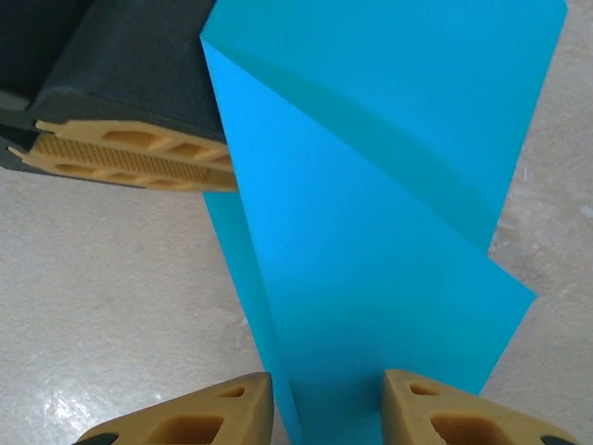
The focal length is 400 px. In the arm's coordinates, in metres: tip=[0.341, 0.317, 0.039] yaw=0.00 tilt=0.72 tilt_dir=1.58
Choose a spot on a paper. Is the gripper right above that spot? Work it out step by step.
Paper: pixel (390, 236)
Where the gripper would land: (328, 389)
Offset right in the image ≈ 0.014 m
Offset up in the image ≈ 0.034 m
Image right, in the arm's axes = (cos(yaw), sin(yaw)) = (cos(0.00), sin(0.00)) = (1.000, 0.000)
Image up, in the arm's axes = (-sin(yaw), cos(yaw)) = (0.000, 1.000)
Move = offset right × image right + offset up × image up = 0.014 × (1.000, 0.000) + 0.034 × (0.000, 1.000) = (0.014, 0.034) m
Goal = tip + move = (0.341, 0.317) + (0.014, 0.034) = (0.355, 0.351) m
Length of the move = √(0.014² + 0.034²) = 0.037 m
Lined up (within 0.02 m)? 0.037 ≥ 0.02, so no
